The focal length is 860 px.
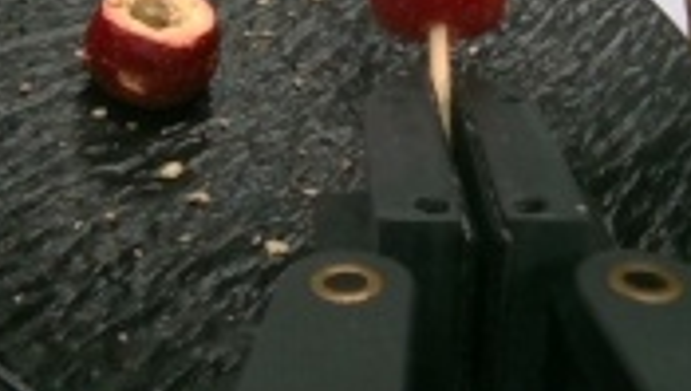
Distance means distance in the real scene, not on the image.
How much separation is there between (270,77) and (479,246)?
0.463ft

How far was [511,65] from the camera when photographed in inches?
9.28

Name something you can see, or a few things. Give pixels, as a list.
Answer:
- skewer (436, 57)

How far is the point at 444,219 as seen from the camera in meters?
0.079

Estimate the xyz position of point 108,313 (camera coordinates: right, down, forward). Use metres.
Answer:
(-0.043, 0.021, 0.159)

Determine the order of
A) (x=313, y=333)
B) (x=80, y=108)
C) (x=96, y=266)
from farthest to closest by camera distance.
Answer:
(x=80, y=108) > (x=96, y=266) > (x=313, y=333)

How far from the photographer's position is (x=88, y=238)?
171mm

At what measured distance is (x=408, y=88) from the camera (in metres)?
0.109

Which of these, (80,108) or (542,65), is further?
(542,65)

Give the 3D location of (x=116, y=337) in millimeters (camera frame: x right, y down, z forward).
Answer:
(-41, 25, 156)

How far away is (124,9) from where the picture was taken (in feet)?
0.626

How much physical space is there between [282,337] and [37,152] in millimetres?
132

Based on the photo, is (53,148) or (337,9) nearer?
(53,148)

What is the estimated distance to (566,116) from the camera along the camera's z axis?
224 mm

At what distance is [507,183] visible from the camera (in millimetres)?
82

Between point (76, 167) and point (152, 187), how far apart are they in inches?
0.64

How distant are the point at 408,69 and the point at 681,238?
0.081 metres

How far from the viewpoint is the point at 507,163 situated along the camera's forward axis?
86 millimetres
